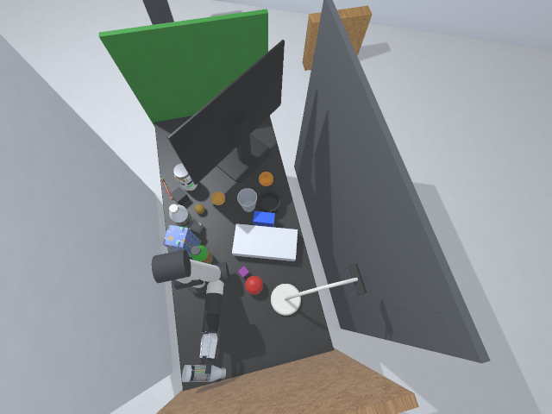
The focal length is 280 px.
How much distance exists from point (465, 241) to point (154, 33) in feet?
7.033

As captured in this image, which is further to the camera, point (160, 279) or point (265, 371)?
point (265, 371)

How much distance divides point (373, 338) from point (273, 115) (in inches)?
68.68

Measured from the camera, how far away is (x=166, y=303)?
1764mm

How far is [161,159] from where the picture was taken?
1247 mm

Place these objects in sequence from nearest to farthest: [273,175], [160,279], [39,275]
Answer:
[160,279] → [39,275] → [273,175]

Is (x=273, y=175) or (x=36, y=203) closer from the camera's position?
(x=36, y=203)

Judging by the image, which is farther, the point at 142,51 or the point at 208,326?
the point at 142,51

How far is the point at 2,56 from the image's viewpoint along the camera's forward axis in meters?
0.837

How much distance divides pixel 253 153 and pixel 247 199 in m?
0.220

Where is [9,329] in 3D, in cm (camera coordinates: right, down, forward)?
(-63.7, 29.3, 67.5)

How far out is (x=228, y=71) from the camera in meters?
1.143

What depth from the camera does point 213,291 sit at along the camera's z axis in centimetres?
95.8

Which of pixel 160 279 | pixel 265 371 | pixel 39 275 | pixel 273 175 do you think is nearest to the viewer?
pixel 160 279

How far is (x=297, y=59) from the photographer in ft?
8.152

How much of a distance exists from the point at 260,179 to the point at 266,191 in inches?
2.19

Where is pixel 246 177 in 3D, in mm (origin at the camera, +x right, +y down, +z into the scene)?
(-128, -128, 1218)

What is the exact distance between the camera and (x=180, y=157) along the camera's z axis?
0.890 meters

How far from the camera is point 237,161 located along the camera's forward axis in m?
1.242

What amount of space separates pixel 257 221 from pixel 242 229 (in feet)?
0.220

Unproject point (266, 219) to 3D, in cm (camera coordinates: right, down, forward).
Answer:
(-3.8, 4.8, 109.2)

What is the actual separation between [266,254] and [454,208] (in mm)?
1640

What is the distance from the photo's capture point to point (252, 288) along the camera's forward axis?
1012 mm
